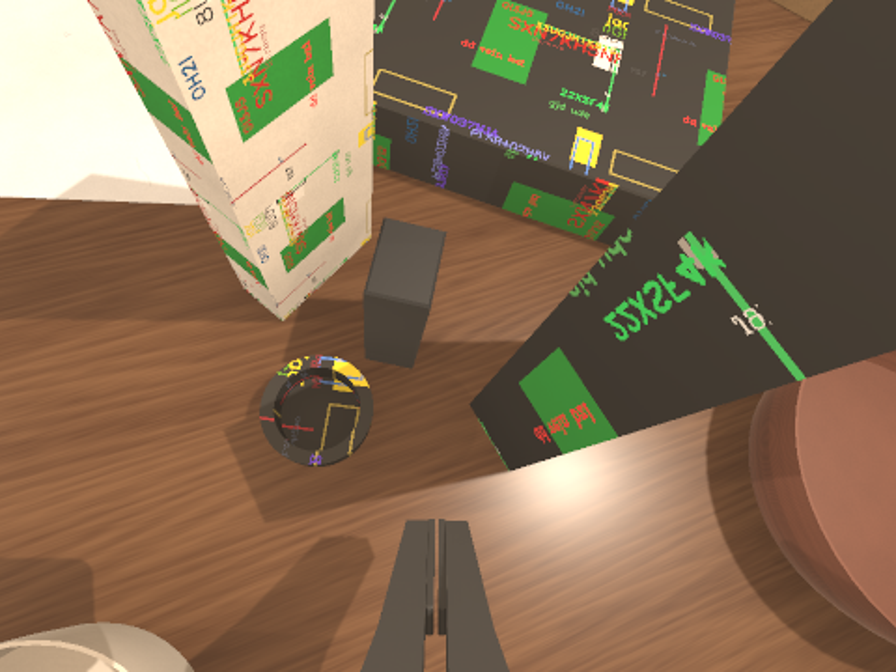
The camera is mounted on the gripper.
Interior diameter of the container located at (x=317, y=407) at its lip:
2.8cm
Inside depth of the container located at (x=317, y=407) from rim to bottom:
1.1cm
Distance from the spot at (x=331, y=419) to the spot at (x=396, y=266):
6.7cm
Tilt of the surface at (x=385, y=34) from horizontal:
0 degrees
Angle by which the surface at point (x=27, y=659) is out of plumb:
90 degrees
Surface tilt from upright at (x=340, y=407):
90 degrees
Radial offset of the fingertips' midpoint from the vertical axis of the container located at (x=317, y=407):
5.1cm
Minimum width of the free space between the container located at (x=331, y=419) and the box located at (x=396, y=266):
0.8cm
